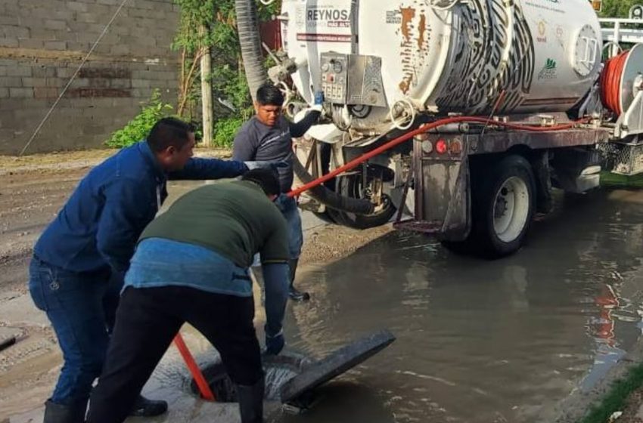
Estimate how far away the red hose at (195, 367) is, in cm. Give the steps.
Opposite edges: (177, 334), (212, 401)
Actual size ≈ 42.0 cm
Apparent size = √((212 − 177)² + (401 − 334)²) = 76 px
Focal length ≈ 700 px
Depth = focal length × actual size / apparent size = 700 × 42.0 / 76 = 386.8 cm
